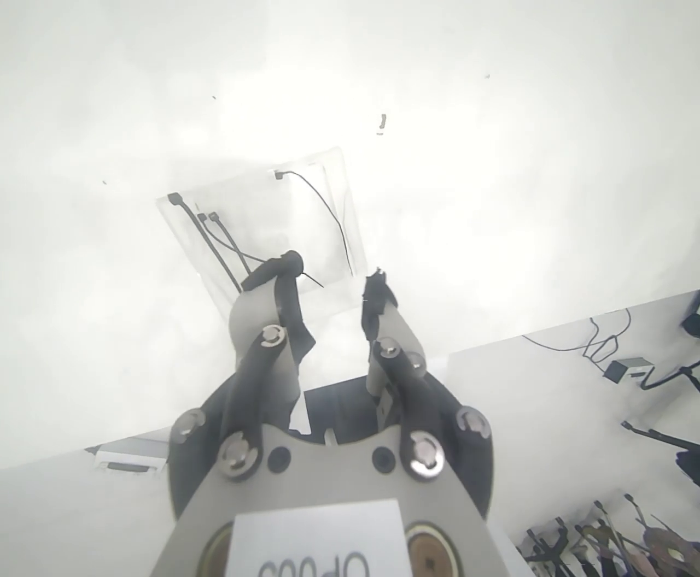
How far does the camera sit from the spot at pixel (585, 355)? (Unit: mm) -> 1416 millimeters
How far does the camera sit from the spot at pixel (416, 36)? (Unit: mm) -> 146 millimeters
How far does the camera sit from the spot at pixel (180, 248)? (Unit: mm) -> 163 millimeters
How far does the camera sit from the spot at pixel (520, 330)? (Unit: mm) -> 266 millimeters
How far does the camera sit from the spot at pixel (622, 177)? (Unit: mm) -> 216 millimeters
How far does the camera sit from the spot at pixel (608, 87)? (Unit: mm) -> 182 millimeters
